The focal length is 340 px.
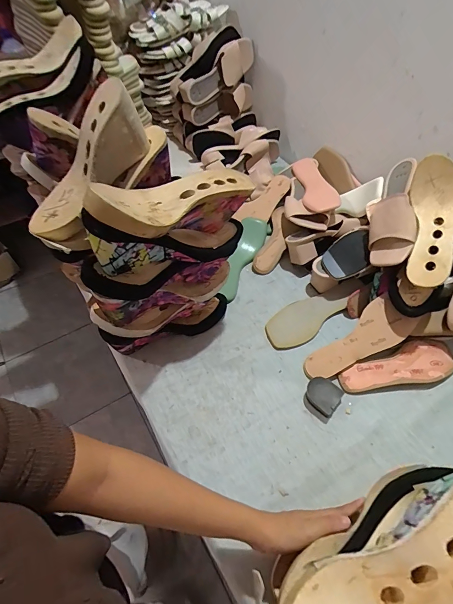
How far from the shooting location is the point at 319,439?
1.848 feet

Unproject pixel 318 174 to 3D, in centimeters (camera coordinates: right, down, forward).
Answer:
(22.7, -31.6, 83.9)

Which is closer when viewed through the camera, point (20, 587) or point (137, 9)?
point (20, 587)

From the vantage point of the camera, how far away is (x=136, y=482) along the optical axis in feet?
1.141

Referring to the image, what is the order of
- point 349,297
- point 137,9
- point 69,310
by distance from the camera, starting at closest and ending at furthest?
1. point 349,297
2. point 137,9
3. point 69,310

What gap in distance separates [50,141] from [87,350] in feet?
3.394

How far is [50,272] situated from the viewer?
5.080 feet

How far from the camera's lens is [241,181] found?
489 mm

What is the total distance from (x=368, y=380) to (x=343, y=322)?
0.136 m

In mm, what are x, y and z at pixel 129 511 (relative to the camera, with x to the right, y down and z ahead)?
(-100, 216, 346)

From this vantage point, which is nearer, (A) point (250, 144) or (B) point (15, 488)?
(B) point (15, 488)

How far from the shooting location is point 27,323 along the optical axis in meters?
1.476

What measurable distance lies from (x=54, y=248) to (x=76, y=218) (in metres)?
0.075

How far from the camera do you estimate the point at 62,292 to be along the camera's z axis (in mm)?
1510

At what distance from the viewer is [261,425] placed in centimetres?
57.4

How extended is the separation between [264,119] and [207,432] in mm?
1061

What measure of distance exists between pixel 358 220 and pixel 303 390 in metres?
0.392

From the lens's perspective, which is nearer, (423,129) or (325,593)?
(325,593)

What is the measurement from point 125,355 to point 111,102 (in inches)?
16.27

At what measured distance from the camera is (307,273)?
76.7cm

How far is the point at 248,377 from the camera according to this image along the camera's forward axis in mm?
624

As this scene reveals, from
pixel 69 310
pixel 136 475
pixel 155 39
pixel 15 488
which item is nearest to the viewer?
pixel 15 488

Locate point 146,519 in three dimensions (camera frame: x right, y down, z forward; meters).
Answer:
(-0.085, 0.230, 0.356)
